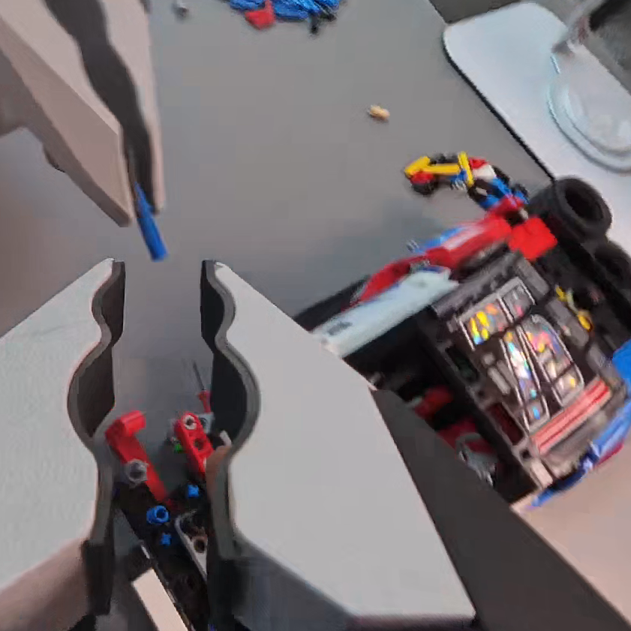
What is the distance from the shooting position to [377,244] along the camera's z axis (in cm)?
34.5

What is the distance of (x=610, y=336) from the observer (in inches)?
12.80

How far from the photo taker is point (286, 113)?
35.4 centimetres

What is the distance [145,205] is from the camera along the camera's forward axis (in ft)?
0.560

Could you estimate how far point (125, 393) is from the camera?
229 mm

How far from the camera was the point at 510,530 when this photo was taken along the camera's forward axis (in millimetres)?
80
